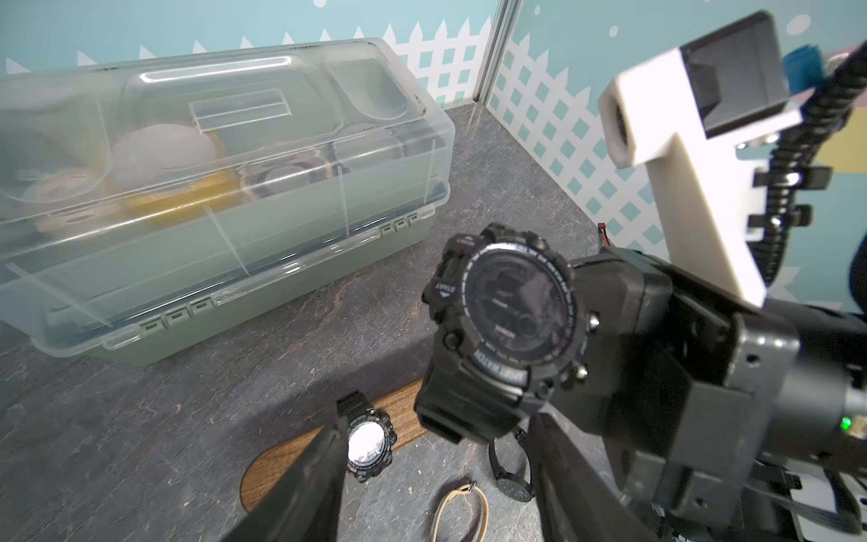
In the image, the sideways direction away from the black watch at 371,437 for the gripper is right.
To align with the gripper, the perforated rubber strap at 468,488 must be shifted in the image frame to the left.
